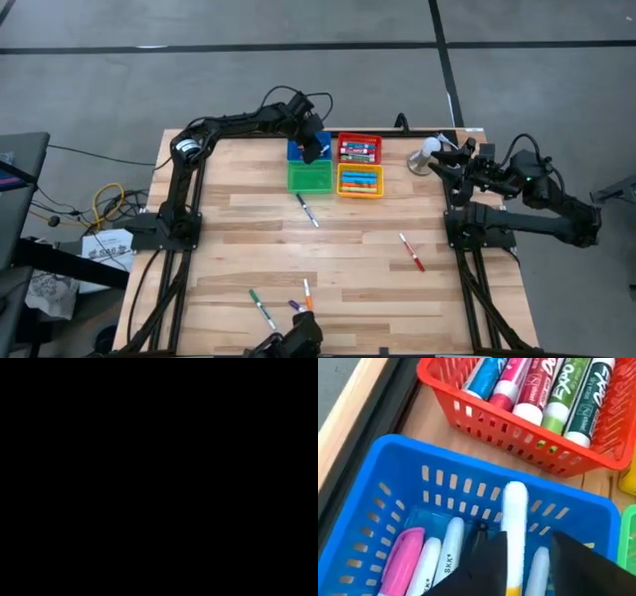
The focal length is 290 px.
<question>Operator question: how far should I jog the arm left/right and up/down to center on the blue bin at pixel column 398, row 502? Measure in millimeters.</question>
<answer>left by 66 mm, then up by 1 mm</answer>
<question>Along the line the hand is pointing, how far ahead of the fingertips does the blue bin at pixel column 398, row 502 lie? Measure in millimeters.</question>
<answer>approx. 42 mm</answer>
